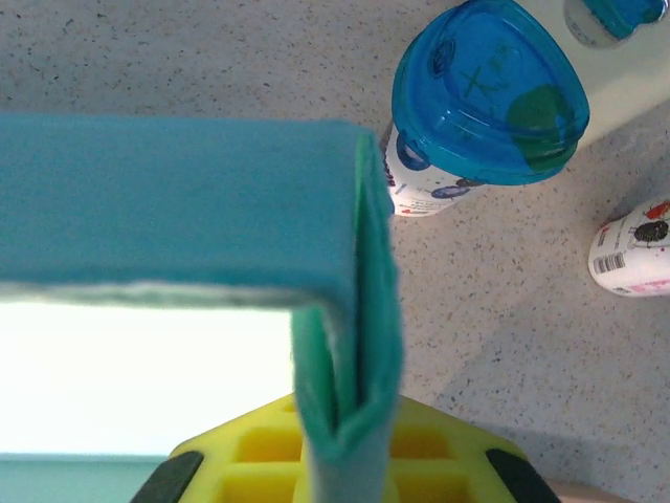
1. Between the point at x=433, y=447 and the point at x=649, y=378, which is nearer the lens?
The point at x=433, y=447.
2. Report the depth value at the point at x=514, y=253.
30 centimeters.
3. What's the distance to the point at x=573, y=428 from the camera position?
28 centimeters.
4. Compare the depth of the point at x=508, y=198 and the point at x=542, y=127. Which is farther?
The point at x=508, y=198.
